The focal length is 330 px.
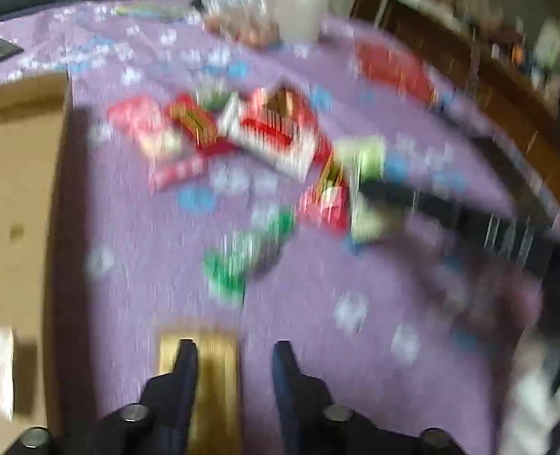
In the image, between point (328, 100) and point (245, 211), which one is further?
point (328, 100)

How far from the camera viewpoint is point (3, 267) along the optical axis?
13.4 centimetres

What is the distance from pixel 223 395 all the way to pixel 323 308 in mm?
73

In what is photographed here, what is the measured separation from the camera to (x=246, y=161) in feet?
0.79

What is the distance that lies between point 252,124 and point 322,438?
211mm

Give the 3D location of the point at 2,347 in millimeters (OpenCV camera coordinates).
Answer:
(-118, 48, 99)

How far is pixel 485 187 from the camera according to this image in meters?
0.33

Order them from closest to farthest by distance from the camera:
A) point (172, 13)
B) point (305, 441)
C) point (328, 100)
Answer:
point (305, 441) → point (328, 100) → point (172, 13)

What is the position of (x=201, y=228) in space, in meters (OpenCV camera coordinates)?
(-0.045, 0.000, 0.190)

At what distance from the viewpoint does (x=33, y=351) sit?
0.378ft

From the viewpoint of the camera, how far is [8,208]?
6.24 inches

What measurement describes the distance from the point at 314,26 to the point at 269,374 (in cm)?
46.8

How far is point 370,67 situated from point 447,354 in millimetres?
400

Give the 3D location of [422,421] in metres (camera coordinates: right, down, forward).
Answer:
(0.081, 0.100, 0.146)

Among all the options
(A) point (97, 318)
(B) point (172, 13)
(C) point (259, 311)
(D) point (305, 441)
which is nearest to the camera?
(D) point (305, 441)

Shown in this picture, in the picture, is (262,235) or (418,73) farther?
(418,73)

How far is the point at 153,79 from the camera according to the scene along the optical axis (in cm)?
28.6

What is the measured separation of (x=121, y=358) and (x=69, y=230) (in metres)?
0.09

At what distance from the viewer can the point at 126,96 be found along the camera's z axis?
26.1cm

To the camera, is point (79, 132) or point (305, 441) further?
point (79, 132)

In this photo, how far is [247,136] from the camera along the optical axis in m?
0.23

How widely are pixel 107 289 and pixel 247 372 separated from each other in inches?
3.22

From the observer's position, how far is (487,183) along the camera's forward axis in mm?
338
